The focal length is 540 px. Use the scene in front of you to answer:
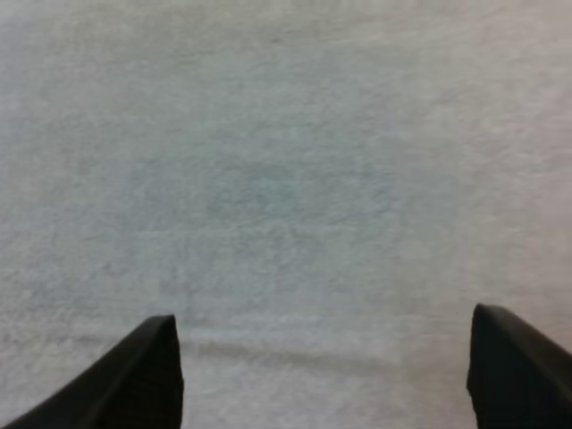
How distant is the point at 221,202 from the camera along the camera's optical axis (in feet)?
1.386

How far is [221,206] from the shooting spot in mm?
421

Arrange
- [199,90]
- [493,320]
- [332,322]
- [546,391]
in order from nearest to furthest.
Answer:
[546,391] < [493,320] < [332,322] < [199,90]

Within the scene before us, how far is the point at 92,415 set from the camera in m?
0.072

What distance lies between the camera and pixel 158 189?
0.440 meters

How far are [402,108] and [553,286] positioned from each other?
0.166m

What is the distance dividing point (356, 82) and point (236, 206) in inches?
5.38

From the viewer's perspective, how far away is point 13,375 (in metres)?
0.406

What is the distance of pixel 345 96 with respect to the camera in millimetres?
431

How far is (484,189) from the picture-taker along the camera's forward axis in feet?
1.240

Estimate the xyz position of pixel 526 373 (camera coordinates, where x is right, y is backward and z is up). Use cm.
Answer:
(3.8, -8.9, -2.4)

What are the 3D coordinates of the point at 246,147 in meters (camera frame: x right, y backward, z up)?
(-0.037, -0.436, 0.061)

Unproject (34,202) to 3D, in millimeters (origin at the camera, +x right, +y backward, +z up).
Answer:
(-217, -461, 17)

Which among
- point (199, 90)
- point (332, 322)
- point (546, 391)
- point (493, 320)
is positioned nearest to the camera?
point (546, 391)

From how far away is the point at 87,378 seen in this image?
0.269ft

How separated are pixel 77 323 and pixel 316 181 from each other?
20.9cm

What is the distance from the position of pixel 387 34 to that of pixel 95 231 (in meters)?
0.283

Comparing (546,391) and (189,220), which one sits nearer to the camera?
(546,391)

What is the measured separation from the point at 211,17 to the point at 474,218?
0.293m

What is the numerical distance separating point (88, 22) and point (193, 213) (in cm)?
24.1

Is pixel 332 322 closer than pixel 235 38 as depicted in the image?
Yes

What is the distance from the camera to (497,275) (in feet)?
1.167

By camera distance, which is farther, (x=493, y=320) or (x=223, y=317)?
(x=223, y=317)
